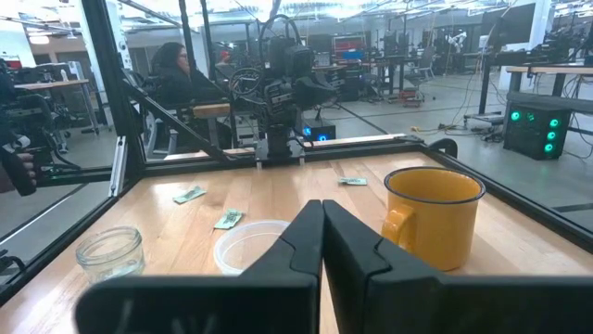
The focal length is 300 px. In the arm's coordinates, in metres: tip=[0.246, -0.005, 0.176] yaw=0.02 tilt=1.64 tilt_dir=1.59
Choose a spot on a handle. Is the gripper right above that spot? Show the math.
Handle: pixel (398, 219)
Spot straight below the gripper: below the picture
Error right in the picture ≈ 0.092 m
Error up in the picture ≈ 0.194 m
Picture right, in the arm's axes = (cos(yaw), sin(yaw)) = (cos(0.02), sin(0.02)) = (1.000, 0.020)
Picture up, in the arm's axes = (-sin(yaw), cos(yaw)) = (-0.020, 1.000)
Move = error right × picture right + error up × picture up = 0.092 × (1.000, 0.020) + 0.194 × (-0.020, 1.000) = (0.088, 0.196) m
Goal = tip + move = (0.246, -0.005) + (0.088, 0.196) = (0.334, 0.191) m
Distance to move = √(0.088² + 0.196²) = 0.215 m
Lined up (within 0.02 m)? 0.215 ≥ 0.02, so no
